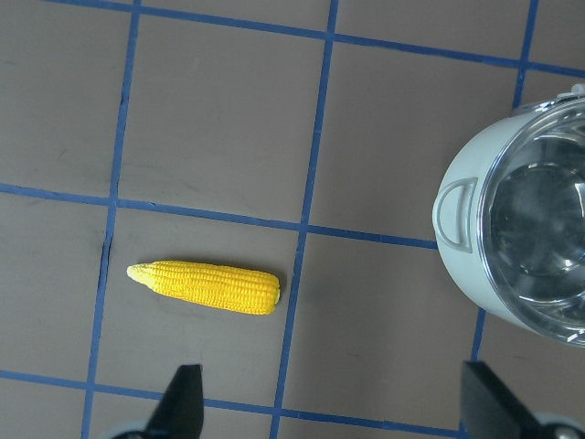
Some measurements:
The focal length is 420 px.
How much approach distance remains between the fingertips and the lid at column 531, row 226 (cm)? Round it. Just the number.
34
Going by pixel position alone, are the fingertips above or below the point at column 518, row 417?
Above.
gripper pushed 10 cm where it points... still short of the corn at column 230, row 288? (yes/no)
Yes.
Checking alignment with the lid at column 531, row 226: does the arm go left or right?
right
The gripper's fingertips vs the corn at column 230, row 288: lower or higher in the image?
Lower.
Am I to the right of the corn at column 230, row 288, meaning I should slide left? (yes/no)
Yes.
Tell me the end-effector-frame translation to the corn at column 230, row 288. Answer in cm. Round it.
left 9, down 6, forward 32
